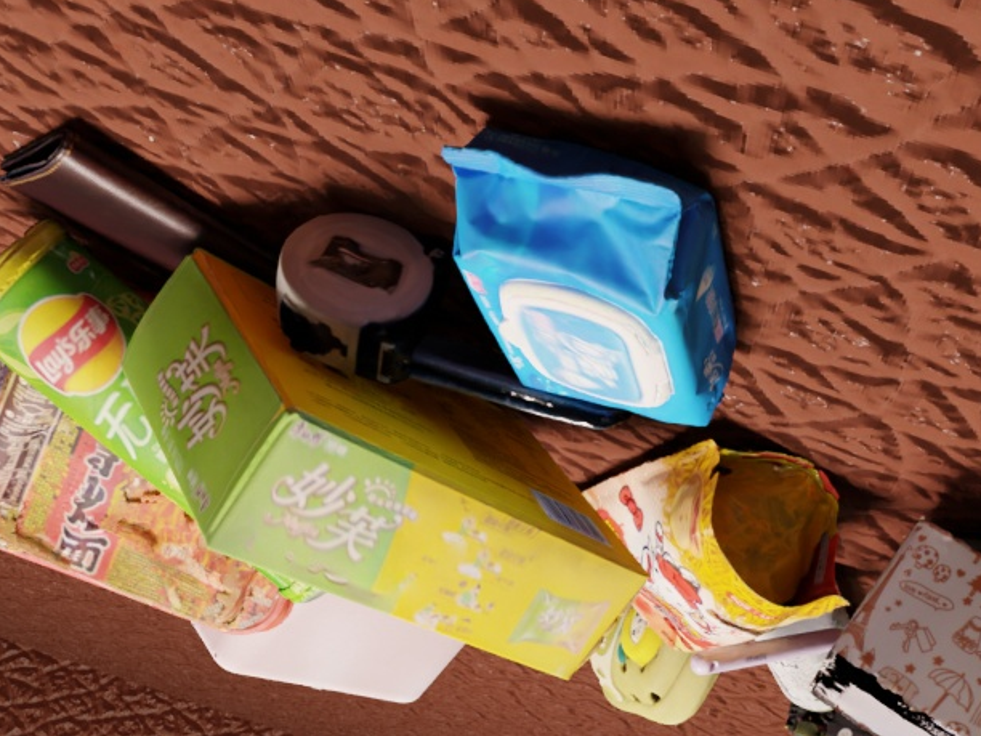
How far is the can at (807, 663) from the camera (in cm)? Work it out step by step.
Endpoints: (829, 593), (805, 710)
Actual size ≈ 7.4 cm
Apparent size = √((829 - 805)² + (710 - 593)²) = 119 px
Focal length ≈ 1470 px
Distance = focal length · actual size / apparent size = 1470 · 7.4 / 119 = 91.4 cm
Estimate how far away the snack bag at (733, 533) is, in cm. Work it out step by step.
Endpoints: (628, 550), (835, 489)
Actual size ≈ 11.7 cm
Apparent size = √((835 - 628)² + (550 - 489)²) = 216 px
Distance = focal length · actual size / apparent size = 1470 · 11.7 / 216 = 79.6 cm
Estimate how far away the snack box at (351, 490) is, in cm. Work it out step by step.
Endpoints: (128, 343), (621, 613)
Actual size ≈ 26.0 cm
Apparent size = √((621 - 128)² + (613 - 343)²) = 562 px
Distance = focal length · actual size / apparent size = 1470 · 26.0 / 562 = 68.0 cm
